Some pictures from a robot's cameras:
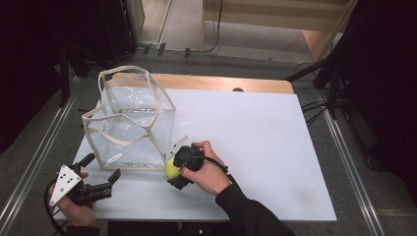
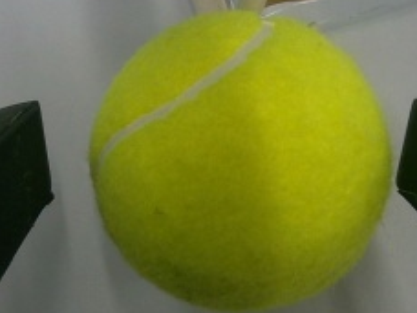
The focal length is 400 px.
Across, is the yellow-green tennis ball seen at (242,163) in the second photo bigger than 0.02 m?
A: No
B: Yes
B
